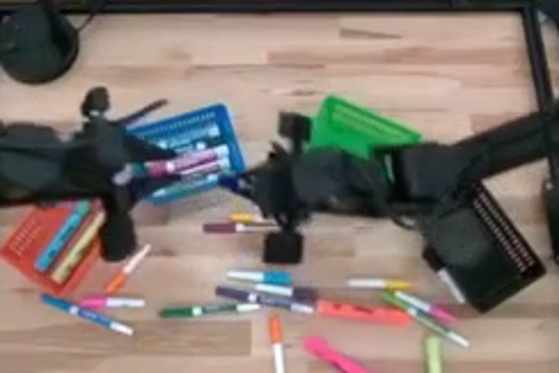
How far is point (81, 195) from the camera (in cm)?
76.0
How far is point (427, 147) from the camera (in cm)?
78.9
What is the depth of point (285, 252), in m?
0.866
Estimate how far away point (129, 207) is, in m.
0.771
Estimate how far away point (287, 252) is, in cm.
86.7
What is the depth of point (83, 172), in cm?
72.5
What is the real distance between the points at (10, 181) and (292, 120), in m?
0.351
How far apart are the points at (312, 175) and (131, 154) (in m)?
0.202
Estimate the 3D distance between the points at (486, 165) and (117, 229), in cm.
37.8
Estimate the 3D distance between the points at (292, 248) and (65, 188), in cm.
28.7
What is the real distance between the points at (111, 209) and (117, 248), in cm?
5.0
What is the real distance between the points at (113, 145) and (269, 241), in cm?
25.1
